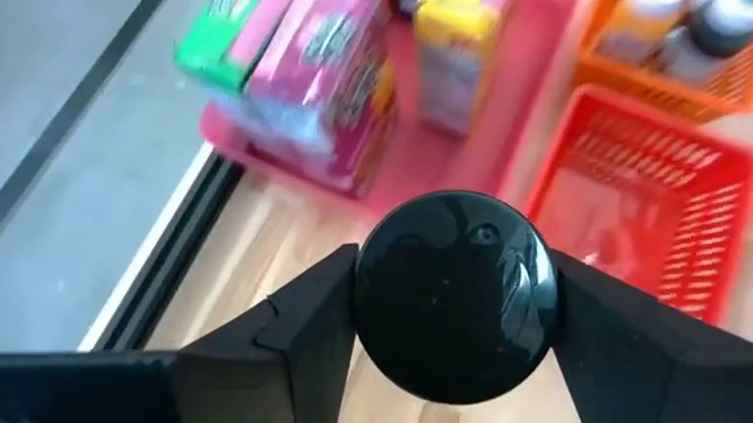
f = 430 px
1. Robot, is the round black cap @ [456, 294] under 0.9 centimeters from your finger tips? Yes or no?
No.
